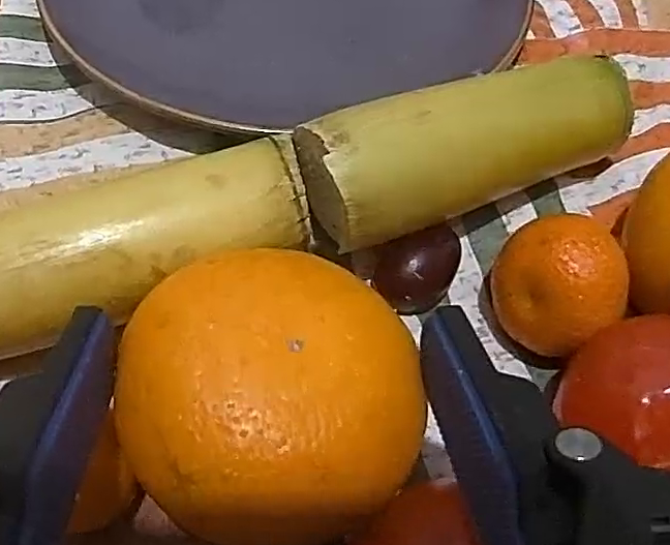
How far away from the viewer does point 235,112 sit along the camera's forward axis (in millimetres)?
183

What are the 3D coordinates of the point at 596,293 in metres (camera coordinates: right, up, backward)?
(0.065, -0.007, -0.149)

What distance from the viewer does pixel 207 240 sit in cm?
14.6

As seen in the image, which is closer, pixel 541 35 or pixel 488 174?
pixel 488 174

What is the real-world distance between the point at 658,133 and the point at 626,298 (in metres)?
0.090

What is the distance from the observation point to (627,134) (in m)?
0.183

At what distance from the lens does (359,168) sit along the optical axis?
14.6 centimetres

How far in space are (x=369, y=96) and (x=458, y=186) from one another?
5.8 cm

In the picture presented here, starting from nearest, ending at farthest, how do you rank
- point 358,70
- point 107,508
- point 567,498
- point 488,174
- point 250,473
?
point 567,498, point 250,473, point 107,508, point 488,174, point 358,70

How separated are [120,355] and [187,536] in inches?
1.84

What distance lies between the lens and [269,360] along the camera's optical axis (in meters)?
0.108

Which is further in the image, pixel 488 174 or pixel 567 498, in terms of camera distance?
pixel 488 174

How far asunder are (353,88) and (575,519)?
16.2 cm

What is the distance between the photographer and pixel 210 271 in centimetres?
12.2

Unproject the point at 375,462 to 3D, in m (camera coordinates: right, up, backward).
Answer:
(0.008, -0.034, -0.110)

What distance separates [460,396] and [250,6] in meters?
0.178

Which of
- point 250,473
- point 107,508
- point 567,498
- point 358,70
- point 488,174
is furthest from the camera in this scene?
point 358,70

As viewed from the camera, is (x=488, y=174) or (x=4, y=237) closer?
(x=4, y=237)

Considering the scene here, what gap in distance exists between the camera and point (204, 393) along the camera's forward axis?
0.346 ft

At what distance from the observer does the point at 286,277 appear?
0.396 feet

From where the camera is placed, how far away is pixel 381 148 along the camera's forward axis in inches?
5.85

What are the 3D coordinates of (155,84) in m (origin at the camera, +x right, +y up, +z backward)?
(-0.055, 0.058, -0.185)

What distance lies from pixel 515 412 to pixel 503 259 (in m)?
0.074
